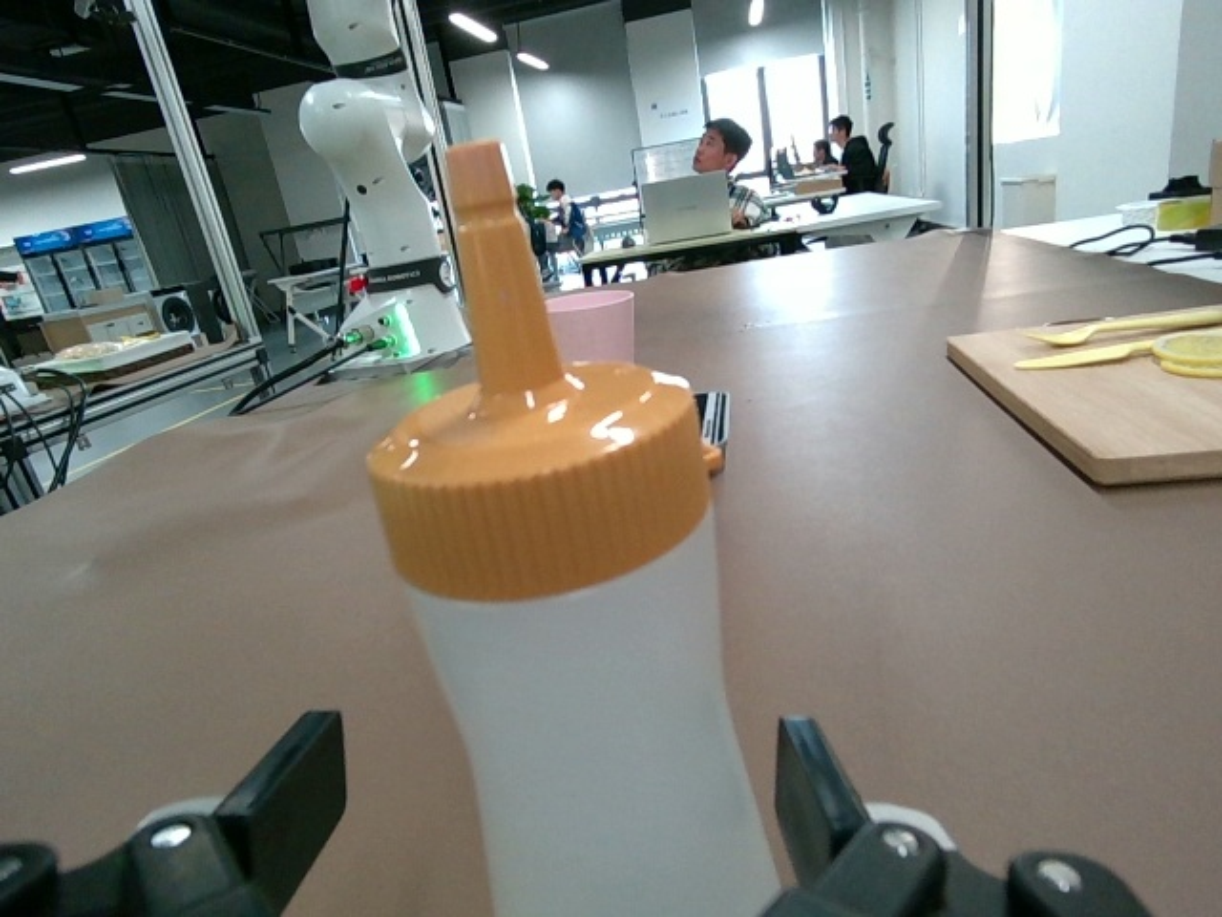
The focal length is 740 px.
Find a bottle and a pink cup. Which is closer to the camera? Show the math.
Bottle: at (545, 505), depth ≈ 9.4 cm
Pink cup: at (592, 323), depth ≈ 50.9 cm
Comparison: 9.4 < 50.9
Answer: bottle
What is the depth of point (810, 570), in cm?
36.8
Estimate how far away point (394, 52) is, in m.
1.042
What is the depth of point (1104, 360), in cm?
54.1
